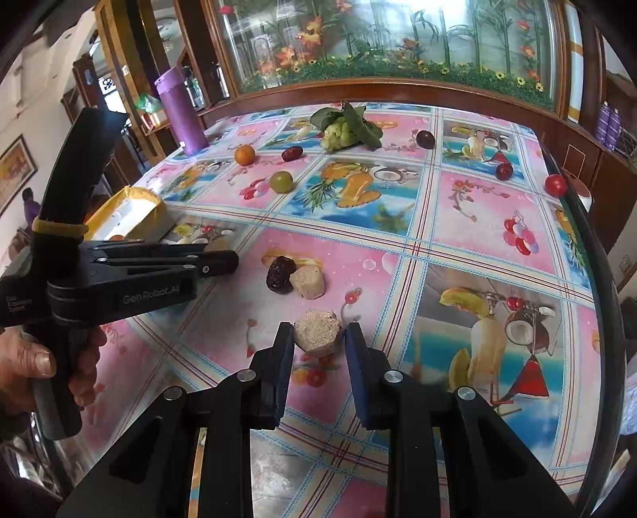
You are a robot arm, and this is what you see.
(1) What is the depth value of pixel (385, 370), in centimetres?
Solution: 8.3 cm
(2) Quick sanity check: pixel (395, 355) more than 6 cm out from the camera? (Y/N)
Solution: Y
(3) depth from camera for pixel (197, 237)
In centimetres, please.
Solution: 24.1 cm
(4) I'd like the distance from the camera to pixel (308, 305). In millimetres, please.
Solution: 165 mm
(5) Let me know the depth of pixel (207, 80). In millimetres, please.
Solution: 1152 mm
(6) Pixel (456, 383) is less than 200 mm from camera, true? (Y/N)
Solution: Y
